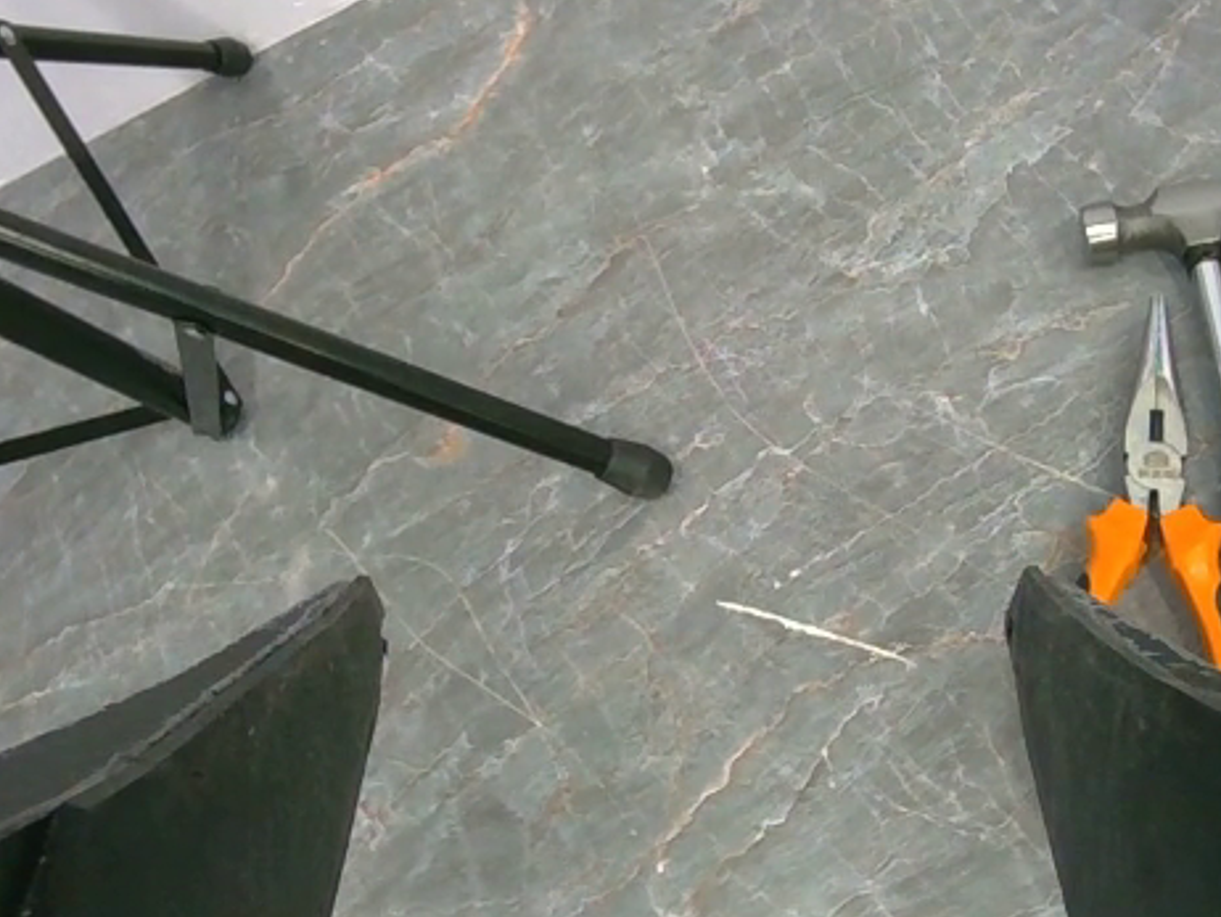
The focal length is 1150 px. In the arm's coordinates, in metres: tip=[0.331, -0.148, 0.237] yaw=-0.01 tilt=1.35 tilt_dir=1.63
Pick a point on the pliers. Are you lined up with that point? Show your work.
Pliers: pixel (1156, 492)
Where the gripper would land if lowered straight down: (933, 843)
Error right in the picture ≈ 0.078 m
Error up in the picture ≈ 0.095 m
Picture right, in the arm's axes = (cos(yaw), sin(yaw)) = (cos(-0.01), sin(-0.01)) = (1.000, -0.010)
Picture up, in the arm's axes = (-sin(yaw), cos(yaw)) = (0.010, 1.000)
Move = error right * picture right + error up * picture up = 0.078 * (1.000, -0.010) + 0.095 * (0.010, 1.000) = (0.079, 0.094) m
Target = tip + move = (0.331, -0.148) + (0.079, 0.094) = (0.410, -0.054) m
Distance to move = sqrt(0.079^2 + 0.094^2) = 0.123 m
Lined up (within 0.02 m)? 0.123 >= 0.02, so no
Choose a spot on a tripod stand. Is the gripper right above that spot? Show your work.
Tripod stand: pixel (104, 278)
Where the gripper would land if lowered straight down: (933, 843)
Error right in the picture ≈ -0.192 m
Error up in the picture ≈ 0.137 m
Picture right, in the arm's axes = (cos(yaw), sin(yaw)) = (cos(-0.01), sin(-0.01)) = (1.000, -0.010)
Picture up, in the arm's axes = (-sin(yaw), cos(yaw)) = (0.010, 1.000)
Move = error right * picture right + error up * picture up = -0.192 * (1.000, -0.010) + 0.137 * (0.010, 1.000) = (-0.191, 0.139) m
Target = tip + move = (0.331, -0.148) + (-0.191, 0.139) = (0.140, -0.009) m
Distance to move = sqrt((-0.191)^2 + 0.139^2) = 0.236 m
Lined up (within 0.02 m)? 0.236 >= 0.02, so no
